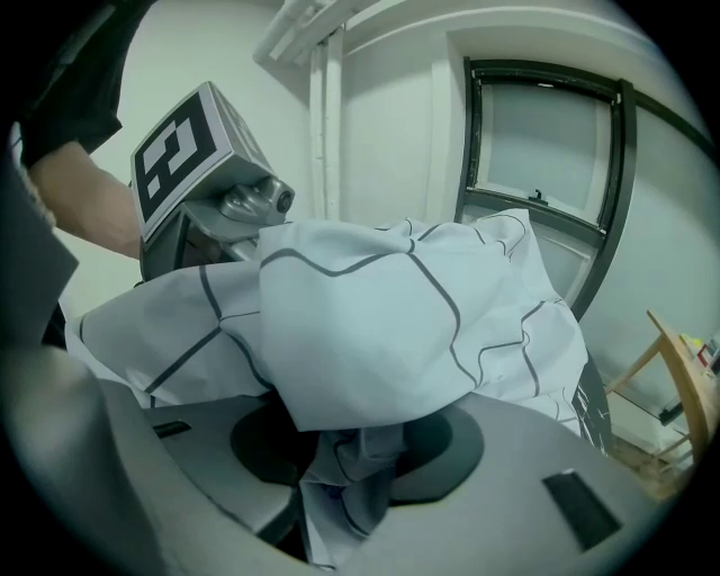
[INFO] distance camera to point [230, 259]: 3.0 inches.
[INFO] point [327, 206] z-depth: 41.7 inches.
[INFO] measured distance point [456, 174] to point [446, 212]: 8.8 inches.
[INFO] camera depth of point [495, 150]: 26.0 inches.
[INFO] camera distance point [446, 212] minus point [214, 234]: 30.1 inches.
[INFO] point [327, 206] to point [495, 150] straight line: 43.3 inches.
